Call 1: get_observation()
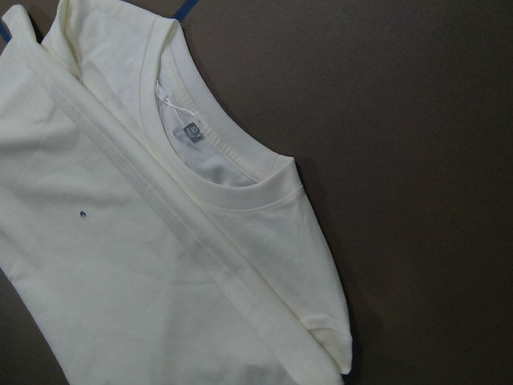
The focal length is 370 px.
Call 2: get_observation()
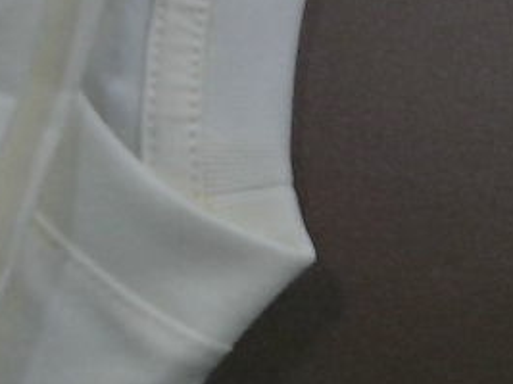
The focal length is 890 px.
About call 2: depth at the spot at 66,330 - 0.163 meters
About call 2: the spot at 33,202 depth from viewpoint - 0.163 meters
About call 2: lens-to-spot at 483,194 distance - 0.173 meters
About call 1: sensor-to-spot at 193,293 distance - 0.335 meters
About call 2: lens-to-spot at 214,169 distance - 0.167 meters
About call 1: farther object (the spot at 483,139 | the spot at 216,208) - the spot at 216,208
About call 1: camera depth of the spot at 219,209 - 0.318 meters
